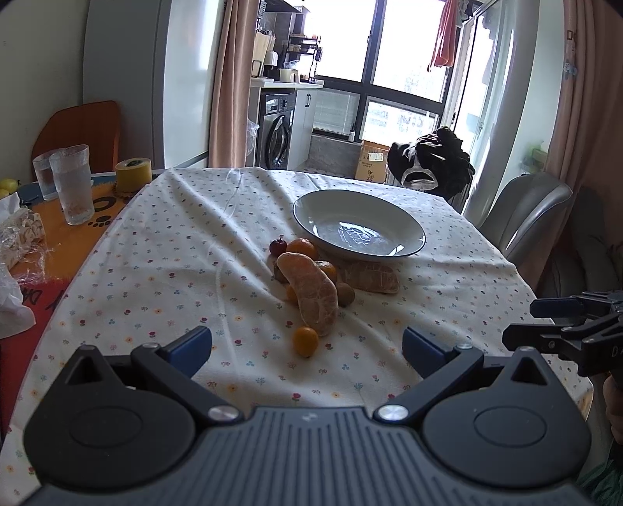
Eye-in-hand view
Q1. If a tape measure were stretched from the kumquat to the yellow tape roll, which way would it unroll in the image, left or right? Format: JSON
A1. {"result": "left"}

Q2. With x counting up from the image's left edge, would assigning the kumquat's x to the yellow tape roll by mistake give an x that is too small or too large? Format: JSON
A2. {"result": "too large"}

